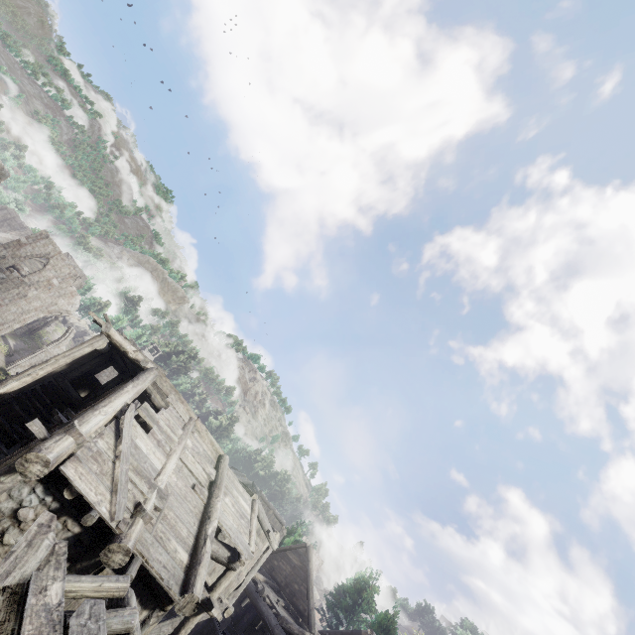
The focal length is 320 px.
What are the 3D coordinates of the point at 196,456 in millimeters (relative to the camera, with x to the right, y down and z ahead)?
(-4387, 5073, 11555)

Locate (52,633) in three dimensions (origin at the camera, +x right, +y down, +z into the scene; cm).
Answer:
(-271, 323, 324)

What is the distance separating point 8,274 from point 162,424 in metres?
31.5

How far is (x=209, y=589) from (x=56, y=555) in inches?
341

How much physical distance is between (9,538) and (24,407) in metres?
10.0

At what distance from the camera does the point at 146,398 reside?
18.2m

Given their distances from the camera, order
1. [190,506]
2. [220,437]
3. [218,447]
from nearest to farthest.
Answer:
[190,506], [218,447], [220,437]

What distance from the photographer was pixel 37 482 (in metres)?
6.79

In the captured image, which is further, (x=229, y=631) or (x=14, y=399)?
(x=229, y=631)

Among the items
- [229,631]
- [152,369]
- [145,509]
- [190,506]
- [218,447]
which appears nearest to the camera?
[145,509]

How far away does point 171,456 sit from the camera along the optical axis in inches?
401

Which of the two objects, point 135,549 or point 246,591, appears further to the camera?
point 246,591

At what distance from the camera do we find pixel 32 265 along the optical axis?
144ft

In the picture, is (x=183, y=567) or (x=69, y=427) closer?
(x=69, y=427)

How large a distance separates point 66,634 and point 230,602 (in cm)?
1256

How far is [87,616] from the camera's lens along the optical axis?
3545mm

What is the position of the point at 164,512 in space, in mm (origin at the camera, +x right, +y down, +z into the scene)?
(-4145, 5272, 8586)

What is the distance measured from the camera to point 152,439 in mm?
10023

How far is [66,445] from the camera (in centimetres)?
686

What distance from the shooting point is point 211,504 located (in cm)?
1041

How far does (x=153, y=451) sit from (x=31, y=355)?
35126 mm

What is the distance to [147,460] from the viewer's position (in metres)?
9.18

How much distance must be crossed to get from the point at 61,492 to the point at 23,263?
51.3 m
